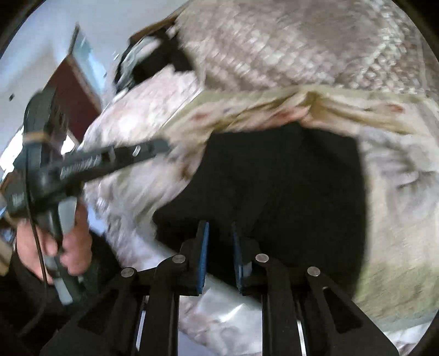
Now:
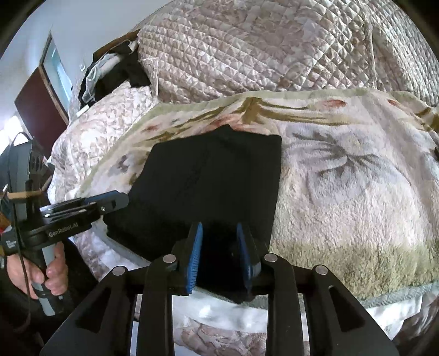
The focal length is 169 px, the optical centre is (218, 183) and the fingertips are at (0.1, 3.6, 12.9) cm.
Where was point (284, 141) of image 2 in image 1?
[360, 146]
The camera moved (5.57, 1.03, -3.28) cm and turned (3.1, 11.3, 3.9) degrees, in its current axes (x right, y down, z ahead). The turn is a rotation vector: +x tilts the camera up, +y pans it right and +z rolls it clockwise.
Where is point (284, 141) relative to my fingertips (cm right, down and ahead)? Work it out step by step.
Same point in image 1: (360, 146)
Lens distortion: too large to triangulate
Depth ≈ 23.4 cm
Right of the camera ≈ 9.9 cm
Down from the camera ≈ -6.3 cm
From the fingertips = (right, down, depth) - fingertips = (9.9, -6.3, 23.4) - (0.1, 3.6, 12.9) = (9.8, -9.9, 10.5) cm
Between the fingers? no
